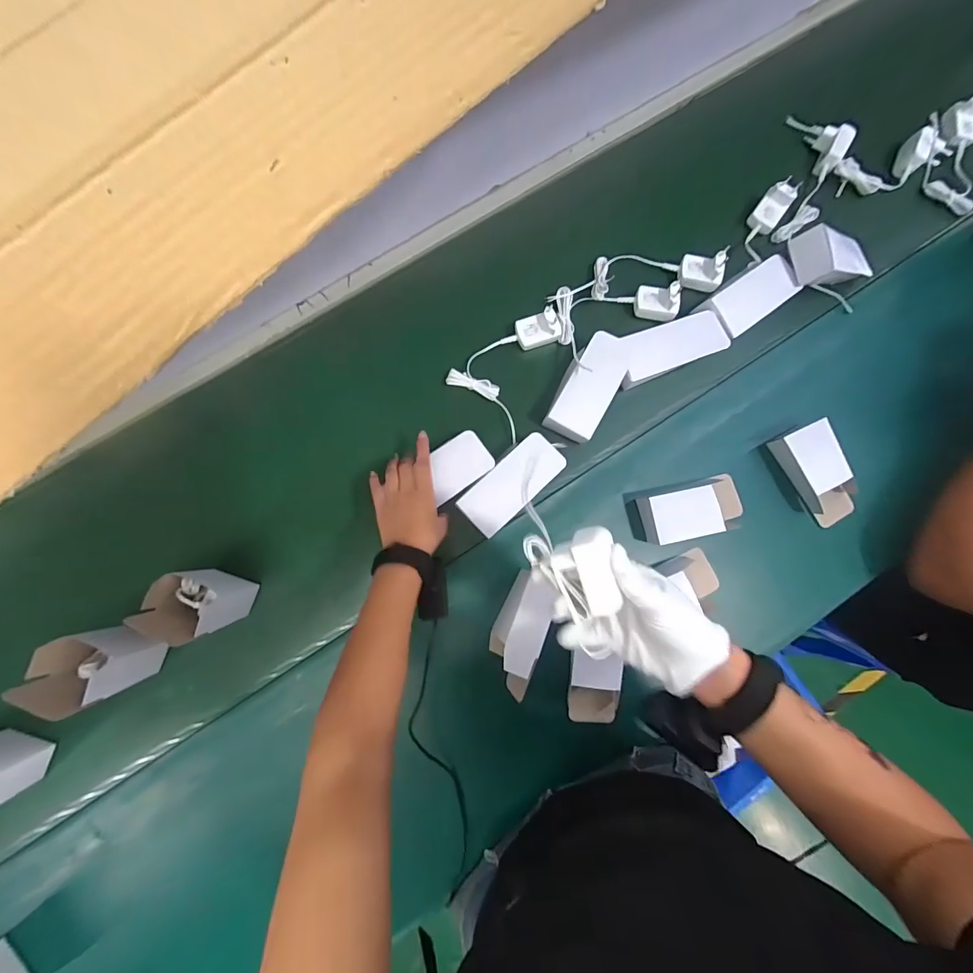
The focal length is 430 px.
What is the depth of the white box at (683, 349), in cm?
60.3
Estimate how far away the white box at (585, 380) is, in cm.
59.2
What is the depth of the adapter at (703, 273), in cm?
61.1
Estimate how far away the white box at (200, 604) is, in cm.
49.6
